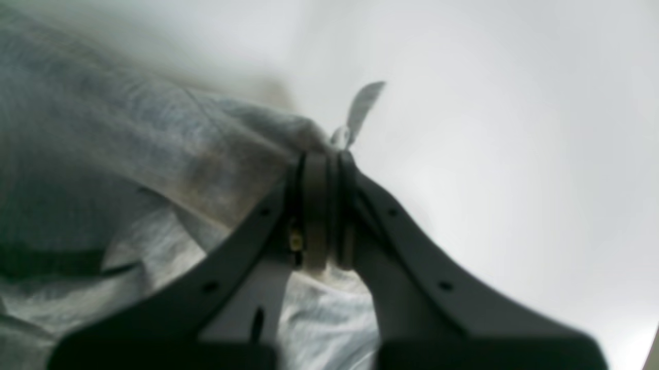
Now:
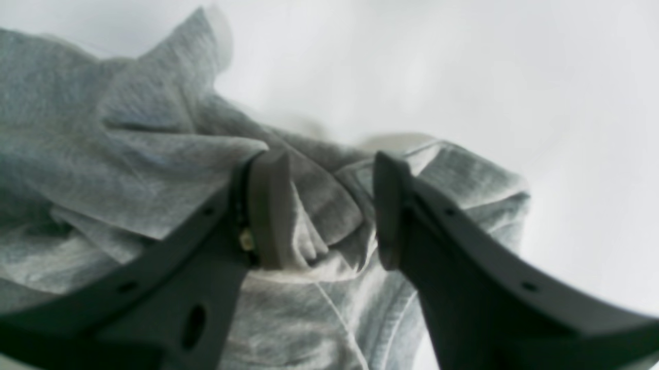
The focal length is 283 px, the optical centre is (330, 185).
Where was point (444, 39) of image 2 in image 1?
[432, 159]
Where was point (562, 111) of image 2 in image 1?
[488, 214]
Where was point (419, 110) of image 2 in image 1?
[412, 198]
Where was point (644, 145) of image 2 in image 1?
[527, 242]
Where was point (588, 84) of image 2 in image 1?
[503, 201]
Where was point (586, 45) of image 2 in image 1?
[504, 179]
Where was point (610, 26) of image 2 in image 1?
[517, 171]
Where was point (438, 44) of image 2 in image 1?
[429, 161]
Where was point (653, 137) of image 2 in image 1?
[532, 238]
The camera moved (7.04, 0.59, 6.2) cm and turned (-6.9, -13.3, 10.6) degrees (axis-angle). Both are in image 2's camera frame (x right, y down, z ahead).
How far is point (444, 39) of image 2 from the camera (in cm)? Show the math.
Same point in image 1: (432, 159)
Lens distortion: small
Without the rotation = (432, 159) rotated by (6.9, 13.3, -10.6) degrees = (507, 91)
Disparity in x = 507 - 444 = 63 px
Pixels from centre = 507 - 330 = 177 px
Depth = (focal length · move right - pixels from centre · move ahead) / disparity = (283 · 7.04 - 177 · 6.2) / 63 = (1992.32 - 1097.4) / 63 = 894.92 / 63 = 14.2 cm
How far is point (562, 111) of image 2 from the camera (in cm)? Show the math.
Same point in image 1: (488, 214)
Lens distortion: small
Without the rotation = (488, 214) rotated by (6.9, 13.3, -10.6) degrees = (589, 140)
Disparity in y = 140 - 111 = 29 px
Pixels from centre = 140 - 185 = -45 px
Depth = (focal length · move down - pixels from centre · move ahead) / disparity = (283 · 0.59 - (-45) · 6.2) / 29 = (166.97 - (-279)) / 29 = 445.97 / 29 = 15.4 cm
